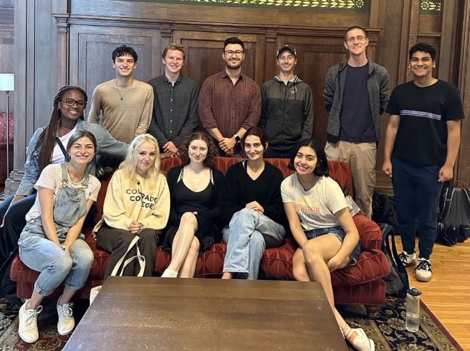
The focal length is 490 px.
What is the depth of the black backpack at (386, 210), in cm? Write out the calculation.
Opposite edges: (375, 191), (397, 230)
True size ≈ 39.4 cm
Apparent size = √((397 − 375)² + (230 − 191)²) = 45 px
Depth = focal length × true size / apparent size = 490 × 39.4 / 45 = 429.0 cm
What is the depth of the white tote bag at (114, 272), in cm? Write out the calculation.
Opposite edges: (139, 238), (89, 299)
True size ≈ 41.2 cm
Apparent size = √((139 − 89)² + (299 − 238)²) = 79 px
Depth = focal length × true size / apparent size = 490 × 41.2 / 79 = 255.5 cm
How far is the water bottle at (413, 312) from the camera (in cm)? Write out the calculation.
Opposite edges: (413, 286), (411, 332)
True size ≈ 24.8 cm
Apparent size = √((413 − 411)² + (332 − 286)²) = 46 px
Depth = focal length × true size / apparent size = 490 × 24.8 / 46 = 264.2 cm
